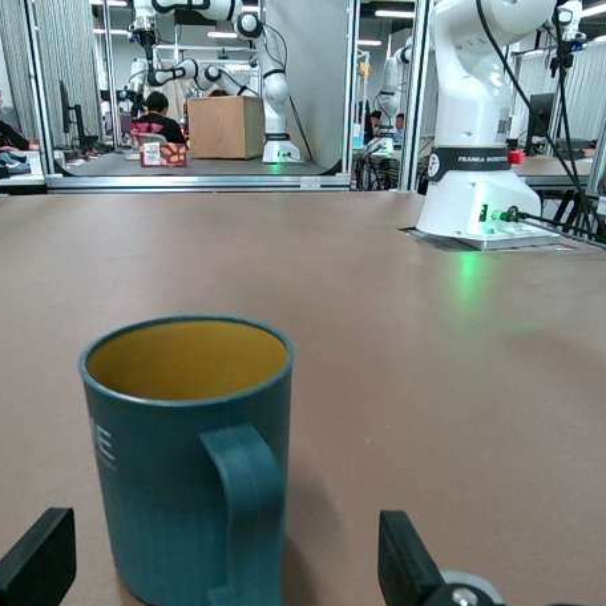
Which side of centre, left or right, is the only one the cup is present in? left
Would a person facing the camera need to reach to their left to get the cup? no
